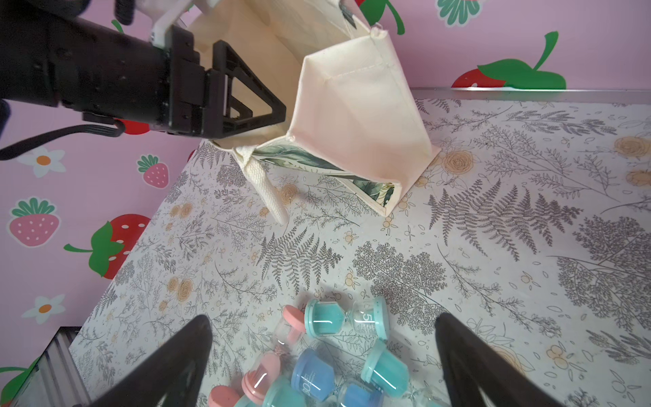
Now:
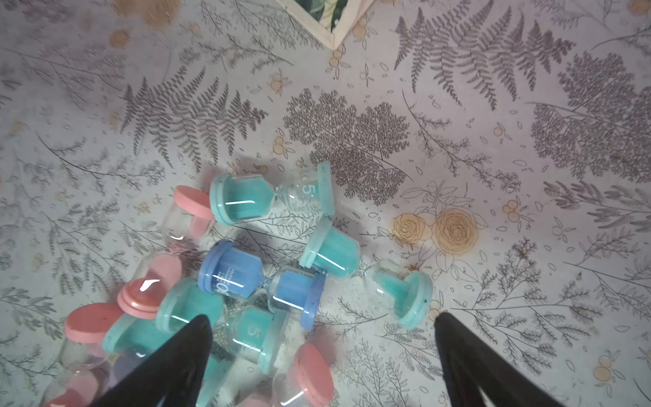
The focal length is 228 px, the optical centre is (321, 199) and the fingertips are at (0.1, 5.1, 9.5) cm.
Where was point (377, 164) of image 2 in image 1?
[422, 299]
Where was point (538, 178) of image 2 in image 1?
[579, 325]
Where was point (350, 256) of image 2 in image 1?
[400, 377]
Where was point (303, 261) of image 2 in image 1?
[363, 375]
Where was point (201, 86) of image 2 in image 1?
[304, 238]
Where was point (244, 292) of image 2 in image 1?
[320, 395]
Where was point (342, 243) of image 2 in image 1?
[394, 365]
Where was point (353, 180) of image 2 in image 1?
[403, 311]
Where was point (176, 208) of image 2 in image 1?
[282, 320]
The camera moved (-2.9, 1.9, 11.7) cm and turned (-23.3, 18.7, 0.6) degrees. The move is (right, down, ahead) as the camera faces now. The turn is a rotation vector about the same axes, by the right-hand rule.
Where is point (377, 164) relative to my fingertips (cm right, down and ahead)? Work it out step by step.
In image 1: (422, 299)
Lens distortion: small
Without the rotation = (422, 299) rotated by (23.3, -18.7, -0.6) degrees = (337, 196)
Disparity in x = 337 - 377 = -40 px
Pixels from centre = 337 - 321 = 16 px
Depth = (focal length * move right - pixels from centre * move ahead) / disparity = (228 * (-2.9) - 16 * 11.7) / (-40) = (-661.2 - 187.2) / (-40) = -848.4 / (-40) = 21.2 cm
Right of the camera ~ 5.2 cm
Down from the camera ~ -3.0 cm
Offset = (right, down, depth) - fingertips = (5.2, -3.0, 21.2) - (0.1, 5.1, 9.5) = (5.1, -8.1, 11.7) cm
Between the fingers? no
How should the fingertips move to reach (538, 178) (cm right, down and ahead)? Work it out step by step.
In image 1: (579, 325)
Lens distortion: small
Without the rotation = (579, 325) rotated by (23.3, -18.7, -0.6) degrees = (437, 205)
Disparity in x = 437 - 538 = -101 px
Pixels from centre = 437 - 321 = 116 px
Depth = (focal length * move right - pixels from centre * move ahead) / disparity = (228 * (-2.9) - 116 * 11.7) / (-101) = (-661.2 - 1357.2) / (-101) = -2018.4 / (-101) = 20.0 cm
Right of the camera ~ 19.1 cm
Down from the camera ~ -1.7 cm
Offset = (right, down, depth) - fingertips = (19.1, -1.7, 20.0) - (0.1, 5.1, 9.5) = (19.0, -6.8, 10.5) cm
Between the fingers? no
